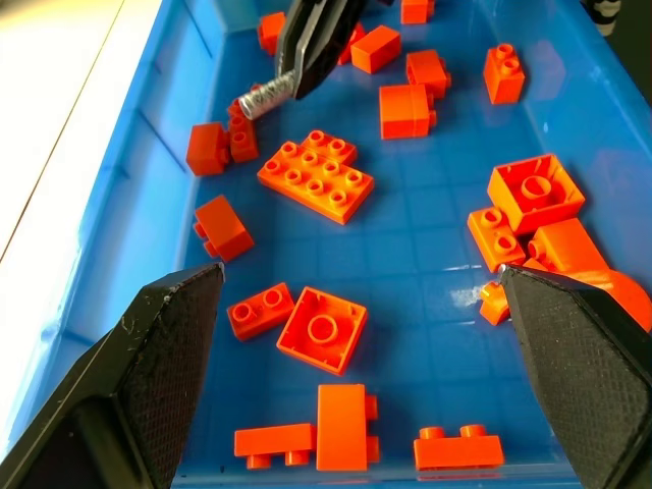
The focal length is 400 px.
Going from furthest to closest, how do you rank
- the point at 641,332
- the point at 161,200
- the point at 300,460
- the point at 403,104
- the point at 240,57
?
the point at 240,57, the point at 403,104, the point at 161,200, the point at 300,460, the point at 641,332

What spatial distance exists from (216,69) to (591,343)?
0.956 ft

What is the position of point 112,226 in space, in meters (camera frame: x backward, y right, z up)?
(-0.166, -0.088, 0.008)

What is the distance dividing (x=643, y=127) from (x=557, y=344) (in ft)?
0.395

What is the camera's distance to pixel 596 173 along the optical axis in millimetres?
172

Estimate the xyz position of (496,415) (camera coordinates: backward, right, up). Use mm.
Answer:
(-151, 65, -64)

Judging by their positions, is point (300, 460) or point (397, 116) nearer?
point (300, 460)

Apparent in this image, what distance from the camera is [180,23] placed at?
0.818 feet

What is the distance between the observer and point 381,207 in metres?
0.209

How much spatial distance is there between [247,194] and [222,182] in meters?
0.018

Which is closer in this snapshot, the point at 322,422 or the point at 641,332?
the point at 641,332

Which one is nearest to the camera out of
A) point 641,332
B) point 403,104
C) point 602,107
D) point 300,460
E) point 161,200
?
point 641,332

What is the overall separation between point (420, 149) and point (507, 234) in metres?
0.074

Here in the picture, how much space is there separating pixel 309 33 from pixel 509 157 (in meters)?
0.124

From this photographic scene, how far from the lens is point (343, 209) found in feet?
0.663

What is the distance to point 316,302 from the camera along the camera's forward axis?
178 millimetres

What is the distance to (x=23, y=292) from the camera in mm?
207

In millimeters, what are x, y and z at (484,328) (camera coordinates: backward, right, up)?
(-169, 67, -35)

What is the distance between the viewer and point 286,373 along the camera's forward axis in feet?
0.564

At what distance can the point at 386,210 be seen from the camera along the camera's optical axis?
20.8cm

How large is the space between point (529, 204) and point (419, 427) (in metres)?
0.109

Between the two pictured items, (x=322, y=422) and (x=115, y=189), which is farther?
(x=115, y=189)

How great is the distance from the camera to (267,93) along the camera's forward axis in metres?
0.223
